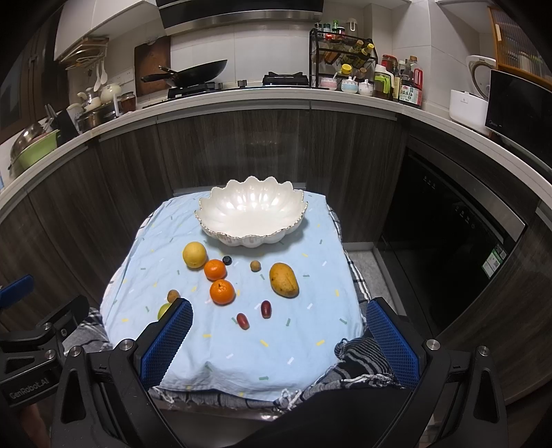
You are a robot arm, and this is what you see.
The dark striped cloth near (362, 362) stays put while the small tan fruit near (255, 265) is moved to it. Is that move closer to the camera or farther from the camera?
Closer
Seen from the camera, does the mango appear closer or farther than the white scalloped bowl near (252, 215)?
Closer
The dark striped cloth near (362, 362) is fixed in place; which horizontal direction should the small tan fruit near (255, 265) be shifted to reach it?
Right
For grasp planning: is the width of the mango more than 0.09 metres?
No
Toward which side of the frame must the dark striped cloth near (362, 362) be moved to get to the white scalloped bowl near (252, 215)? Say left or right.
Left
